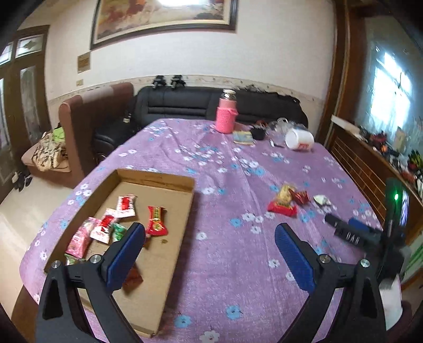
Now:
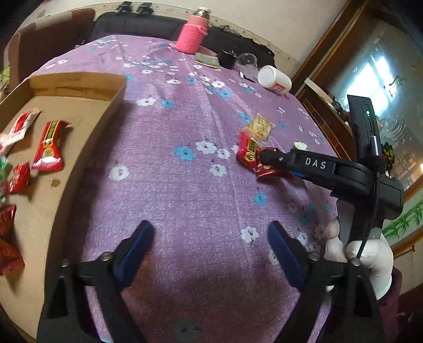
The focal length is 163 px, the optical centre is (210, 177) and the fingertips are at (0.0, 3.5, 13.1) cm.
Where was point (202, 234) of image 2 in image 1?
[246, 263]
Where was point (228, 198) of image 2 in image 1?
[261, 245]
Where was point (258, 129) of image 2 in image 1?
[284, 195]
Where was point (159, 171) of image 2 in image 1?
[222, 234]
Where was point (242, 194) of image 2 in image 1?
[270, 241]
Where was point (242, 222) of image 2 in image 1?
[269, 257]
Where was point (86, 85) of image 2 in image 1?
[167, 181]
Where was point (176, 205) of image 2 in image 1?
[232, 250]
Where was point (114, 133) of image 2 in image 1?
[194, 214]
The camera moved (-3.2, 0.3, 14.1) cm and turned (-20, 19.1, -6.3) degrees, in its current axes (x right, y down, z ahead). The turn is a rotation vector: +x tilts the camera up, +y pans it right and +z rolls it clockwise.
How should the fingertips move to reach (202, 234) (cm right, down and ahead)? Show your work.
Same point in image 1: (246, 263)
Lens distortion: too large to triangulate
Depth by eye ~ 13.5 cm
Right of the camera ~ -0.7 cm
Down from the camera ~ 5.0 cm
Offset = (right, down, depth) - fingertips = (-0.7, 5.0, 13.5) - (0.0, 3.5, 13.1) = (-0.7, 1.5, 0.4) cm
Would closing now pinch that exact spot? maybe
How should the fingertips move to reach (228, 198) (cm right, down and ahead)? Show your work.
Same point in image 1: (261, 245)
Lens distortion: too large to triangulate
Depth by eye ~ 16.8 cm
Right of the camera = (x - centre x) * depth / focal length = (228 - 210) * 16.8 / 163 = 1.9 cm
Down from the camera = (y - centre y) * depth / focal length = (198 - 177) * 16.8 / 163 = 2.2 cm
Offset = (right, down, depth) - fingertips = (1.9, 2.2, 16.8) - (0.0, 3.5, 13.1) = (1.9, -1.3, 3.7) cm
Would closing now pinch that exact spot? no
